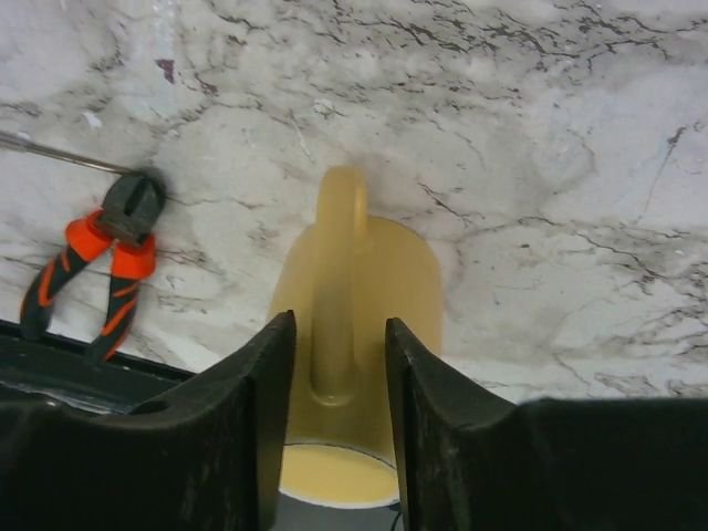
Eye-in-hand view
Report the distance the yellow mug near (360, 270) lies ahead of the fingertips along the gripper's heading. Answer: 0.025 meters.
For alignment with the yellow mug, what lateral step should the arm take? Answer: Right by 0.007 meters.
